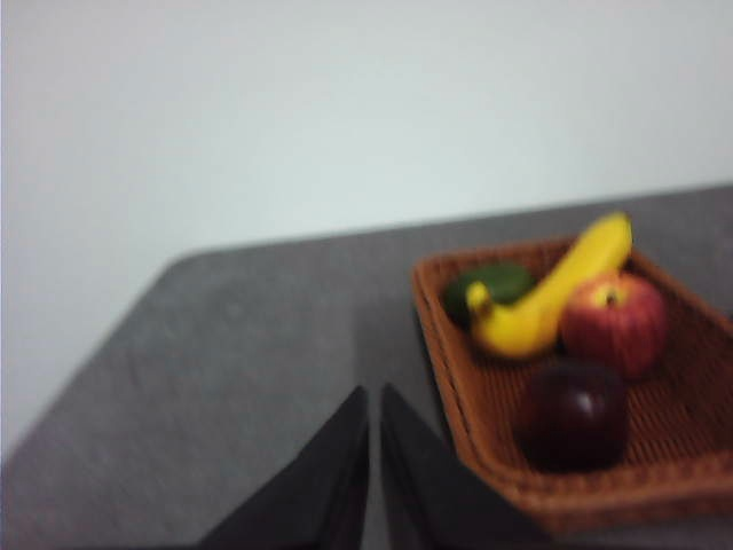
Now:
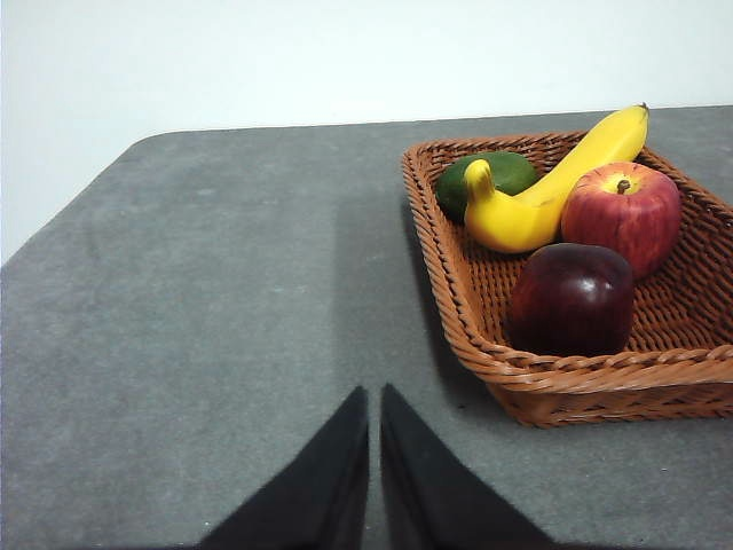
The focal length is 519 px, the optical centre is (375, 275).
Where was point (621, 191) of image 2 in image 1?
[610, 305]
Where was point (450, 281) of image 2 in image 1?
[460, 403]
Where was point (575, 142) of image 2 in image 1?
[567, 249]
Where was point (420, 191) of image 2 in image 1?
[429, 309]
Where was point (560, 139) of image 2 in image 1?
[554, 247]
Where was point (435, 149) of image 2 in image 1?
[441, 263]
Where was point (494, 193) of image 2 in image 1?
[493, 310]
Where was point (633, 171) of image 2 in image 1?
[620, 284]
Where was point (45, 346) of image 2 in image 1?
[98, 479]
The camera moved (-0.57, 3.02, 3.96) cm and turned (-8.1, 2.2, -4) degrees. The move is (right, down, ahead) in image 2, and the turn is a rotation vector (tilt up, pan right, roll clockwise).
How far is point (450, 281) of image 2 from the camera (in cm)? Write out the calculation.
Same point in image 1: (460, 403)
Lens distortion: small
With the camera's turn undone = (460, 403) rotated by (8.1, -2.2, 4) degrees = (431, 332)
Disparity in y = 332 - 281 = 51 px
Pixels from centre = 332 - 275 = 57 px
Depth = (focal length * move down - pixels from centre * move ahead) / disparity = (519 * 3.02 - 57 * 3.96) / 51 = (1567.38 - 225.72) / 51 = 1341.66 / 51 = 26.3 cm
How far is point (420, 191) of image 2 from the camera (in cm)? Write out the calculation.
Same point in image 1: (429, 309)
Lens distortion: small
With the camera's turn undone = (429, 309) rotated by (8.1, -2.2, 4) degrees = (409, 239)
Disparity in y = 239 - 191 = 48 px
Pixels from centre = 239 - 275 = -36 px
Depth = (focal length * move down - pixels from centre * move ahead) / disparity = (519 * 3.02 - (-36) * 3.96) / 48 = (1567.38 - (-142.56)) / 48 = 1709.94 / 48 = 35.6 cm
